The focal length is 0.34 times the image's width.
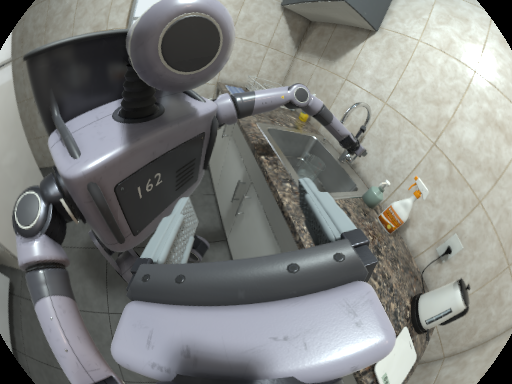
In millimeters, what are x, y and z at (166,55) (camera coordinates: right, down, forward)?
(-91, -139, 125)

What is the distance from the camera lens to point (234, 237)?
42.22 inches

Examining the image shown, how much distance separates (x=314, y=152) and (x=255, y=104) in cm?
68.3

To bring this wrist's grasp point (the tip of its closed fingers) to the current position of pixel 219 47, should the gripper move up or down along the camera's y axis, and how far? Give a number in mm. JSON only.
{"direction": "up", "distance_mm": 176}

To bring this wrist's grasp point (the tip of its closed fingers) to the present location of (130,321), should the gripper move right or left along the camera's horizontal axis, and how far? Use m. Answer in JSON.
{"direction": "left", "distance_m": 0.035}

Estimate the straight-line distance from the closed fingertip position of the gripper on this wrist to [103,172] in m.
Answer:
0.19

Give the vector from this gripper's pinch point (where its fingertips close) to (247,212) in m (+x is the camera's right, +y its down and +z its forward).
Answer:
(-0.033, 0.094, 0.724)

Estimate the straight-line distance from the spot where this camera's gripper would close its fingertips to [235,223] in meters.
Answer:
0.92

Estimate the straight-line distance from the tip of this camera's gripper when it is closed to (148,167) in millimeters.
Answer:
190

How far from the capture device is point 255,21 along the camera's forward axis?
3.105 ft

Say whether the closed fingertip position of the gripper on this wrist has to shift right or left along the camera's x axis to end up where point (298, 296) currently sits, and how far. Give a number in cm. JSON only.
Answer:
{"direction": "right", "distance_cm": 2.3}

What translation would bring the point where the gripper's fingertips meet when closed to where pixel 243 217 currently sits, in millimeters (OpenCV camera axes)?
(-57, 127, 774)

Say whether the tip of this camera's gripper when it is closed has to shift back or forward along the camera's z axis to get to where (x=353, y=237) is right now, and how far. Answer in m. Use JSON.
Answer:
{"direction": "back", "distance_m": 0.079}

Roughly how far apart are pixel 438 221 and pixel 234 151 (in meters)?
1.15

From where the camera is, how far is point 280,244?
0.62 meters

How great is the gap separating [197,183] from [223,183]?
78.5 centimetres

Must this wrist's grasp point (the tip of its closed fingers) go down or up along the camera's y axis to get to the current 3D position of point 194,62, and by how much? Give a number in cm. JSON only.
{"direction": "up", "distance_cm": 15.2}

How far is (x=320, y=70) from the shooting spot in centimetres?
105.1

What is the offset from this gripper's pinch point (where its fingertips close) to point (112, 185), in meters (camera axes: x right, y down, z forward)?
(-0.188, -0.018, 0.034)

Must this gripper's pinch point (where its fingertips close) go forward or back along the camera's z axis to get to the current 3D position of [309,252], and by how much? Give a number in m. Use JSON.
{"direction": "back", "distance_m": 0.091}
